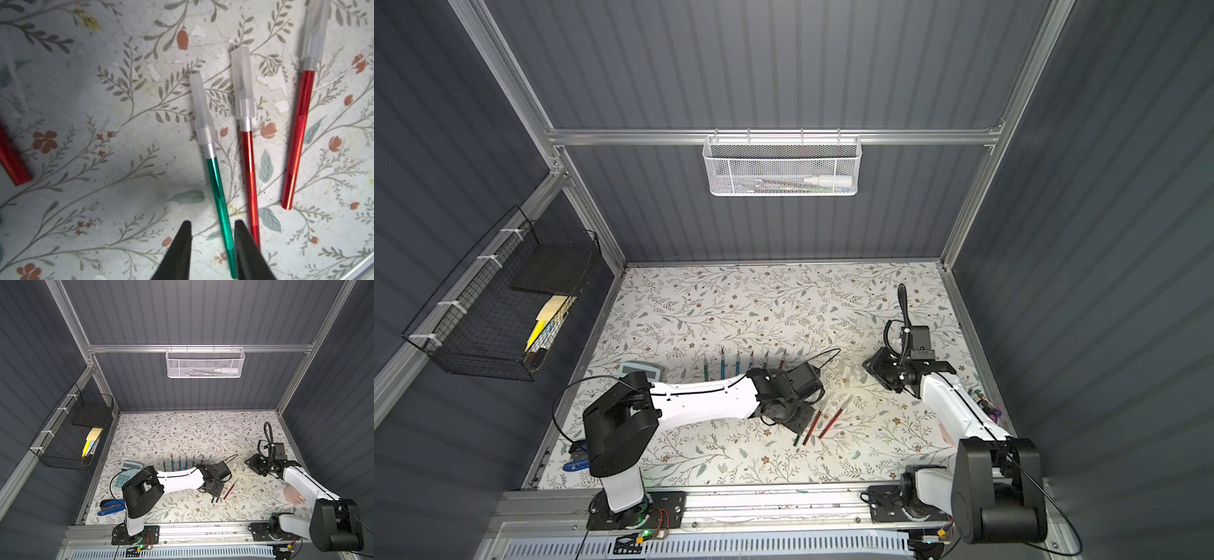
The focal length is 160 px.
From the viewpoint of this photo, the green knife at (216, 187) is 0.113 m away.
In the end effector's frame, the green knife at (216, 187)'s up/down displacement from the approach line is 0.007 m up.
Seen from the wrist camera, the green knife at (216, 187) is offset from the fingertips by 0.004 m to the right.
